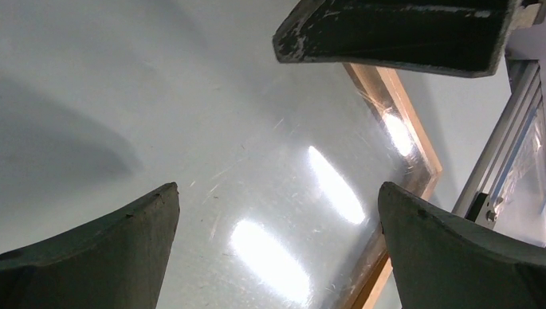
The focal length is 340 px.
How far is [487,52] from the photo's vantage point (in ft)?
0.363

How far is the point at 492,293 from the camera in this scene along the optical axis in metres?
0.067

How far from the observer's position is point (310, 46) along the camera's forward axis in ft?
0.440

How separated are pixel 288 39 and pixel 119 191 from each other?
9.9cm

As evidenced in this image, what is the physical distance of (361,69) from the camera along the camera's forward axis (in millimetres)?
233

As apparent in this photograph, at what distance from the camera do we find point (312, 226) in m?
0.239

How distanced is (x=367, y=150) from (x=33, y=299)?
0.232m

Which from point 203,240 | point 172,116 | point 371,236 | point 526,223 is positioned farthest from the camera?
point 526,223

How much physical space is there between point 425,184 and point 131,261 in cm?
26.0

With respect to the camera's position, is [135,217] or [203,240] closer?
[135,217]

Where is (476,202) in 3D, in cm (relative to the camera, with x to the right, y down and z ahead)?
(24.9, 5.9, 41.4)

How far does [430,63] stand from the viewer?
0.124 m

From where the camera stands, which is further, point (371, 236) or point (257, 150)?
point (371, 236)

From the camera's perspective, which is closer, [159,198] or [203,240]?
[159,198]

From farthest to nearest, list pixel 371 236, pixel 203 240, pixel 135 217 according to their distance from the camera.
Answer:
pixel 371 236
pixel 203 240
pixel 135 217

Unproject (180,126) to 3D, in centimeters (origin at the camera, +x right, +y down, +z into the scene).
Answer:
(-4.5, -1.4, 16.6)

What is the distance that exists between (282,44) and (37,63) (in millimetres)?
92

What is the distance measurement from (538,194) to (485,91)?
346mm

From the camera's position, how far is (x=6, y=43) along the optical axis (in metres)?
0.121

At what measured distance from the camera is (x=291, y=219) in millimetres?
225

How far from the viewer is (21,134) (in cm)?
12.8

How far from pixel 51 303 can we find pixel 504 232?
1.950 feet

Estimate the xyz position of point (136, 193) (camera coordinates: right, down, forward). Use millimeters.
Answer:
(-63, 18, 159)
